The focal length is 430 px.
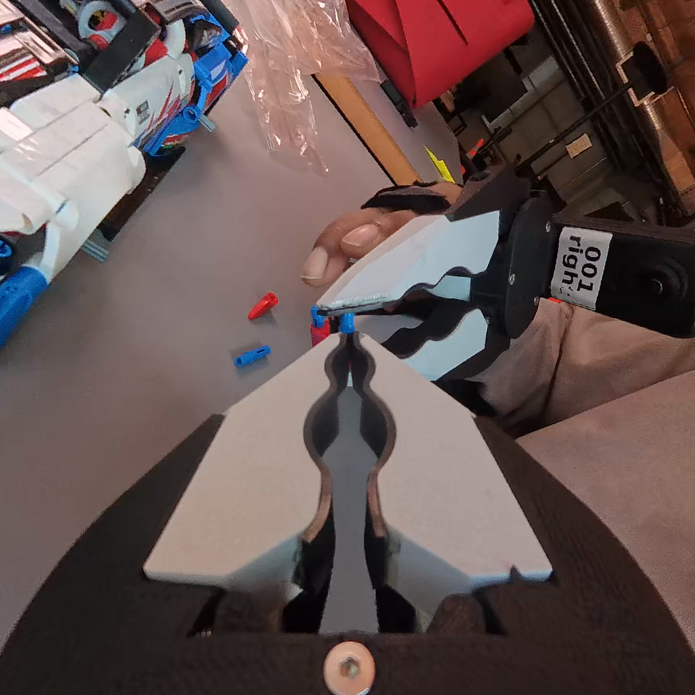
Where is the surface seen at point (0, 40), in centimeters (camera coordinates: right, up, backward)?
(-9.8, 8.6, -12.9)

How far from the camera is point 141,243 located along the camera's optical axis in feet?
0.66

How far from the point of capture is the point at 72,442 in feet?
0.43

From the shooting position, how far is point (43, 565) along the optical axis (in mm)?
110

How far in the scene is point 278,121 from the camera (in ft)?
1.22

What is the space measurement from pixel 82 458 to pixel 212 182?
19.4 cm

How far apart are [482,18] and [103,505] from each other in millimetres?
1003

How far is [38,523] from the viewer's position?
0.12m

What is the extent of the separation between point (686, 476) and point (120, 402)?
0.969 ft

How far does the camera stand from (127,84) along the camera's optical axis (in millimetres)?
169

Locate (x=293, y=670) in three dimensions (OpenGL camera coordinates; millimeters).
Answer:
(-6, -38, -47)

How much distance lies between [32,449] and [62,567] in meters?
0.08

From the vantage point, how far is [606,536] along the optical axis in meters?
0.07

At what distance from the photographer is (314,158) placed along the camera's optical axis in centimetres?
42.5

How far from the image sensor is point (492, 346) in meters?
0.23

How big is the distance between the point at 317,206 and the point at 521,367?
0.22m

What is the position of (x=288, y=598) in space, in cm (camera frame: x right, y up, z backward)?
(-1.0, -4.4, -7.1)

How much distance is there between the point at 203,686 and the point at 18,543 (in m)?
0.09
